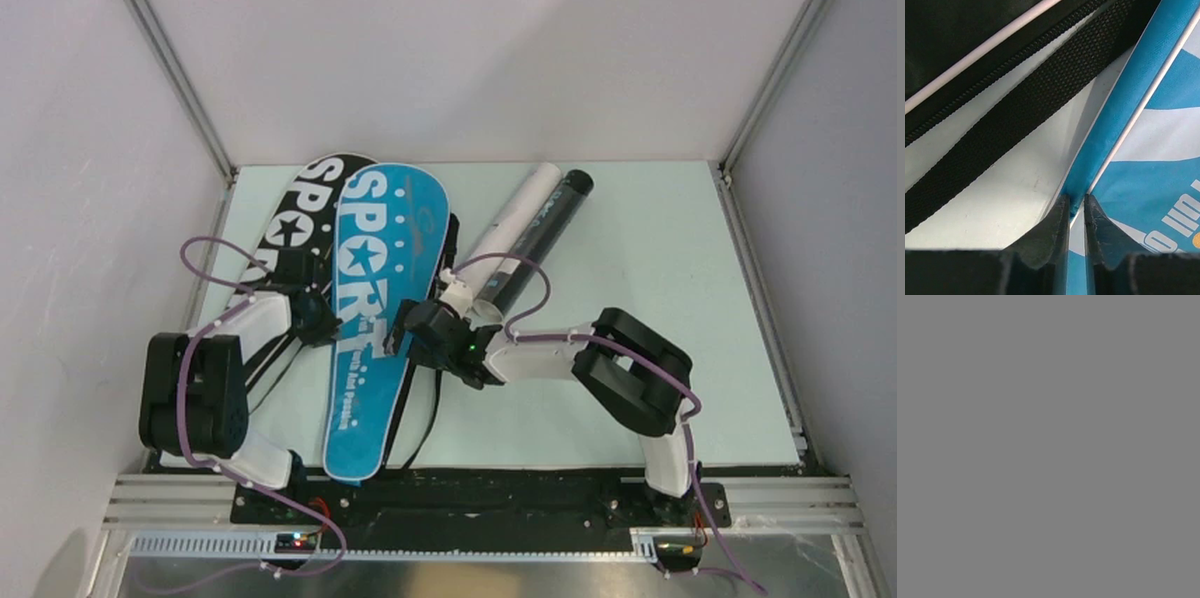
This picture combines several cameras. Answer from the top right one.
The lateral move that lines the hand up with the black cover at x=917, y=41 is 5.1 centimeters to the left.
Depth-wise, along the approach, the black cover at x=917, y=41 lies in front of the fingers by 0.9 centimeters.
